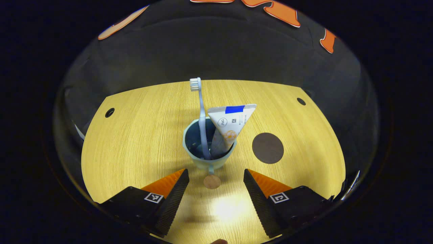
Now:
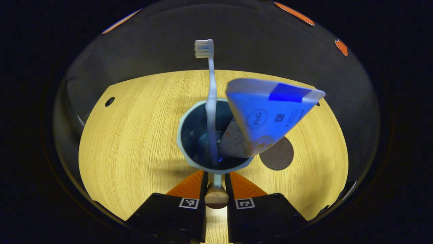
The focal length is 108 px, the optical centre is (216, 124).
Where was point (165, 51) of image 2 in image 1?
[163, 62]
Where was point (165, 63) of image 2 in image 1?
[163, 75]
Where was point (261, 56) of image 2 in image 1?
[248, 64]
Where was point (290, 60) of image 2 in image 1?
[274, 65]
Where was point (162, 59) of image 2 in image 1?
[160, 70]
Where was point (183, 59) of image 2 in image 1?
[179, 70]
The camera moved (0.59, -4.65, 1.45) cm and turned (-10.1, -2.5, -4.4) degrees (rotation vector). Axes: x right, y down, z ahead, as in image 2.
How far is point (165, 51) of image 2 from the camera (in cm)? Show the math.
In image 1: (163, 62)
Lens distortion: too large to triangulate
Estimated depth: about 22.6 cm
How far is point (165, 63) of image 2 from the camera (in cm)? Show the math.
In image 1: (163, 75)
Lens distortion: too large to triangulate
Estimated depth: about 28.1 cm
